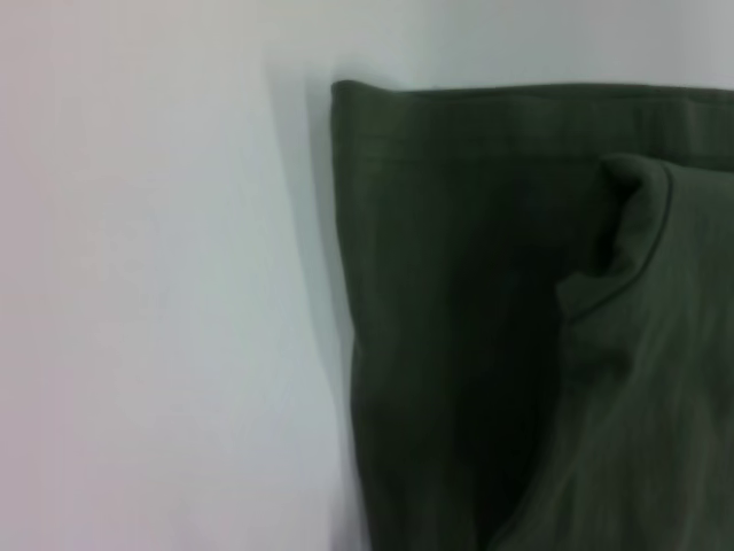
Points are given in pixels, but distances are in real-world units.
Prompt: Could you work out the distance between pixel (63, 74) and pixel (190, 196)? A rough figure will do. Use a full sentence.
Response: Measured point to point, pixel (63, 74) and pixel (190, 196) are 4cm apart.

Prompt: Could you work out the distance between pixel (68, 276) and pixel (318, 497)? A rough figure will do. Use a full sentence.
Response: Measured point to point, pixel (68, 276) and pixel (318, 497) are 9cm apart.

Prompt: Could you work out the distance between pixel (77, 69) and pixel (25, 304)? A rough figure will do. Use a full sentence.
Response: Measured point to point, pixel (77, 69) and pixel (25, 304) are 6cm apart.

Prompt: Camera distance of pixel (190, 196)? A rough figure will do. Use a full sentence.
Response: The image puts pixel (190, 196) at a depth of 18cm.

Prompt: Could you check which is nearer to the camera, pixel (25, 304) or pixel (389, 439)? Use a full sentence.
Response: Between pixel (25, 304) and pixel (389, 439), the one that comes first in depth is pixel (25, 304).

